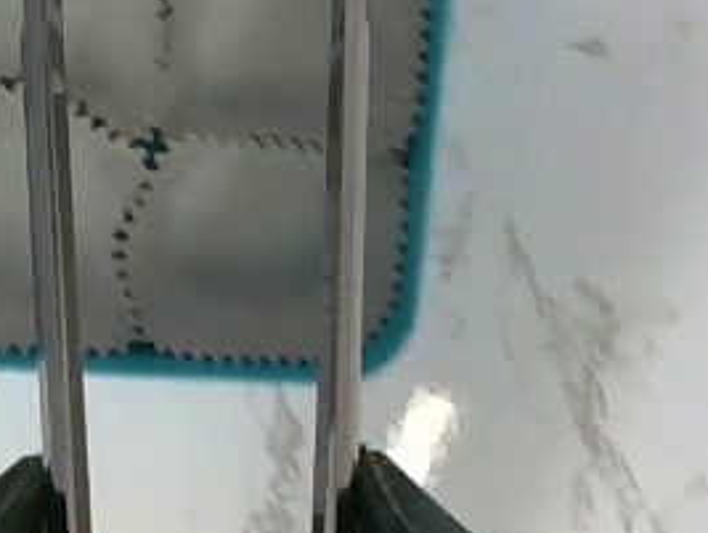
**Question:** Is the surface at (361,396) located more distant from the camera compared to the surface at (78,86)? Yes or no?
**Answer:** Yes

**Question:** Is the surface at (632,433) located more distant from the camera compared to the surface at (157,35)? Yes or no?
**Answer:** Yes

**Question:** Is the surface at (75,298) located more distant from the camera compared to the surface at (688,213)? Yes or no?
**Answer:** No

